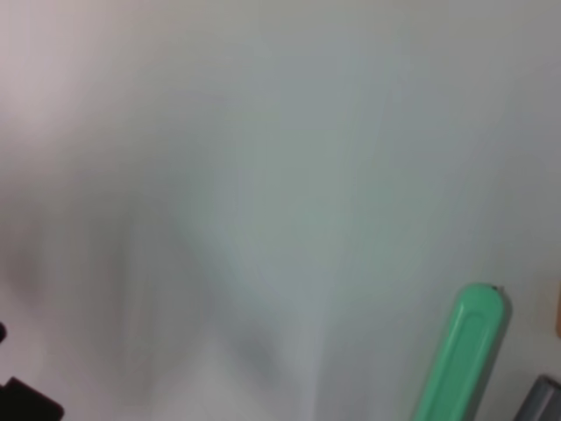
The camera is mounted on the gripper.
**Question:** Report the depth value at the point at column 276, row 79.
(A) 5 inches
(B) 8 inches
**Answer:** B

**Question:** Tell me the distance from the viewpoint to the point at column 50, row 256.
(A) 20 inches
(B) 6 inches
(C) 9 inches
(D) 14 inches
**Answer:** C

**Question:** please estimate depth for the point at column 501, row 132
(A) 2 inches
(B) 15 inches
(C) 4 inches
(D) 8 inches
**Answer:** D

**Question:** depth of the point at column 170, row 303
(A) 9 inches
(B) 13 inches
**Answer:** A

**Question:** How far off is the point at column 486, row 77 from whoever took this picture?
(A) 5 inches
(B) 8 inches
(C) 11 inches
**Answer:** B

